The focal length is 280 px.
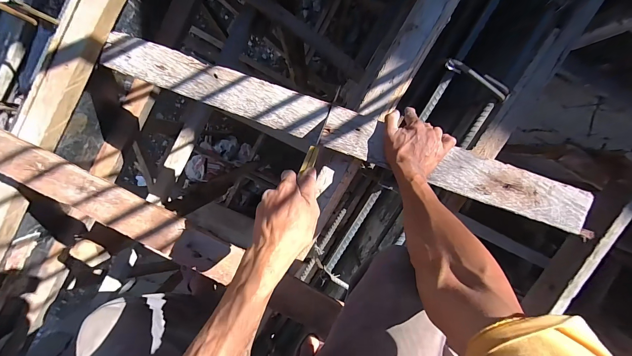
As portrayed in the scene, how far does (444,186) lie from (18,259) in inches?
37.97

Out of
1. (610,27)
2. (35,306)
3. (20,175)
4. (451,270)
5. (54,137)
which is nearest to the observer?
(451,270)

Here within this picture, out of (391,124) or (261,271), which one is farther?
(391,124)

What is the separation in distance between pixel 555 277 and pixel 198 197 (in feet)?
3.853

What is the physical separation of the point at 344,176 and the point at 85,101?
59.6cm

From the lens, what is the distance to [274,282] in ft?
0.991

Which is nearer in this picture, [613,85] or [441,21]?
[441,21]

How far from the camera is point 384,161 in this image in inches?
19.76

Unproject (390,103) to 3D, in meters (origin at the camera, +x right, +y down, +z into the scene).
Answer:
(0.142, -0.143, 0.544)

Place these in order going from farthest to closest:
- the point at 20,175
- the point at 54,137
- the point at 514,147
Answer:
the point at 514,147 > the point at 54,137 > the point at 20,175

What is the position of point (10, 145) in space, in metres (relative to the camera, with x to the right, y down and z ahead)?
(-0.502, -0.053, 0.467)

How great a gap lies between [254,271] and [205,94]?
0.367 metres

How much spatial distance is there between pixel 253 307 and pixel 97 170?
74.1cm

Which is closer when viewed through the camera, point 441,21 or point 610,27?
point 441,21

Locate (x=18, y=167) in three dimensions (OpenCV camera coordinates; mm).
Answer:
(-499, -18, 478)

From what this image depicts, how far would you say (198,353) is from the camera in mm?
261

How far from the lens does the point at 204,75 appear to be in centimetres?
52.5

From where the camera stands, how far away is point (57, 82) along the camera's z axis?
0.499 m

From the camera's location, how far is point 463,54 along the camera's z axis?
0.522 metres

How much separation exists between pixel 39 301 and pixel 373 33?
1257 mm

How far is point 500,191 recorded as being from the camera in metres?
0.491

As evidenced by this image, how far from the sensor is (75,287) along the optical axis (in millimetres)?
1406

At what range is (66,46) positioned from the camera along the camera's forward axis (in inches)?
19.35
